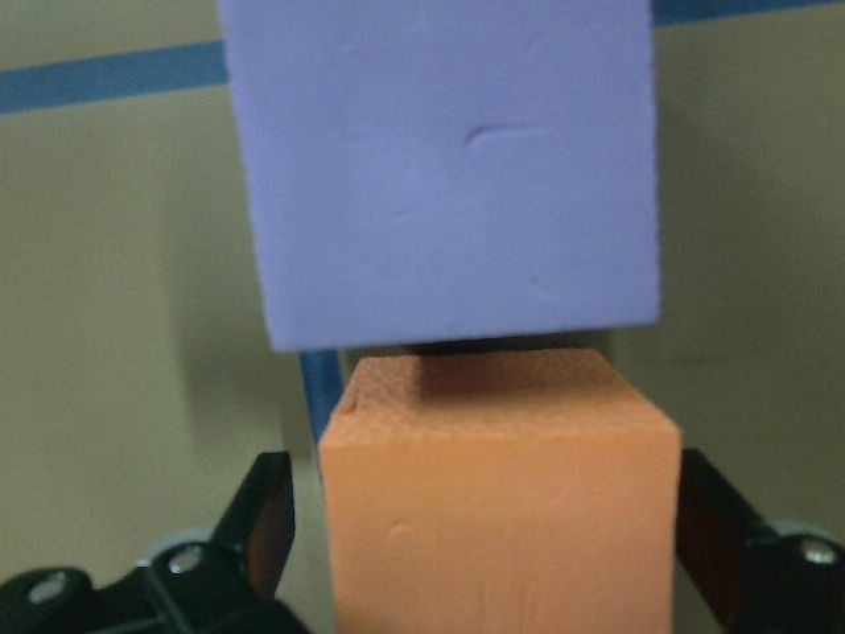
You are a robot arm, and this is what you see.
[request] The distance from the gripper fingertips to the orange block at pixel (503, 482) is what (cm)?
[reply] Close to 6.0 cm.
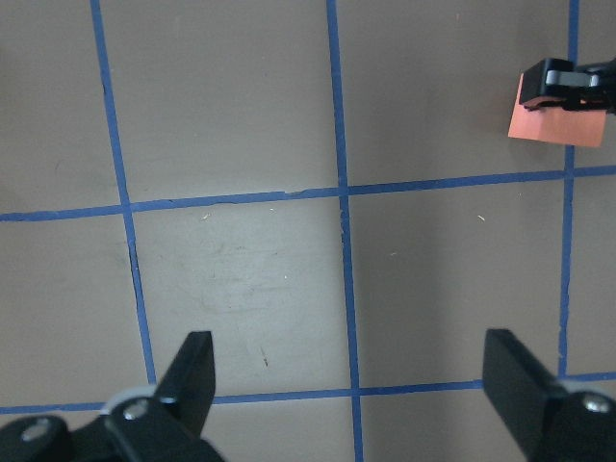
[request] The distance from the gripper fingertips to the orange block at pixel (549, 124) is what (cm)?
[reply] Close to 34.5 cm.
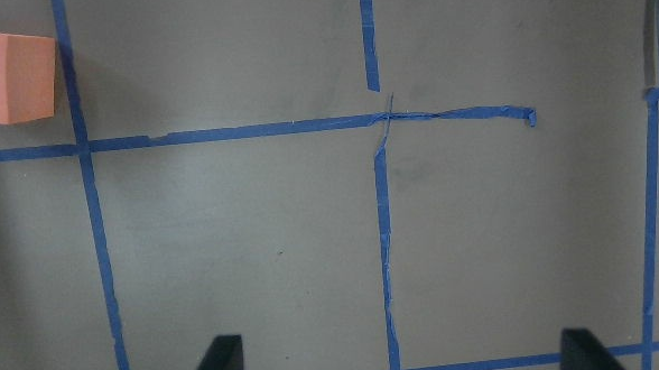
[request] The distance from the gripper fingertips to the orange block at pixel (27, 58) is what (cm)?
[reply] Close to 35.8 cm.
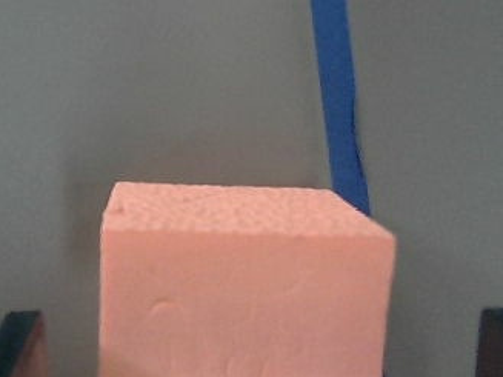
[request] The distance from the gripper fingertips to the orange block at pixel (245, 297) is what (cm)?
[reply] Close to 2.2 cm.
